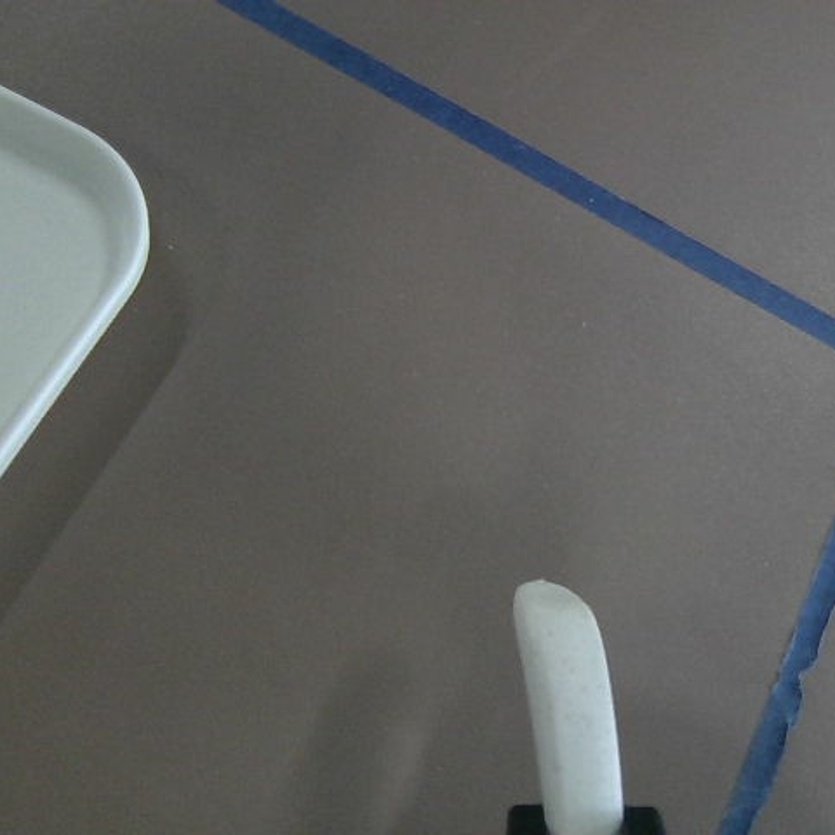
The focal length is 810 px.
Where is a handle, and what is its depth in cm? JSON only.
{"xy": [567, 707], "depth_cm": 15.1}
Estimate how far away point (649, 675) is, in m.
0.22
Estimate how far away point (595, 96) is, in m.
0.27
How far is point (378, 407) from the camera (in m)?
0.22
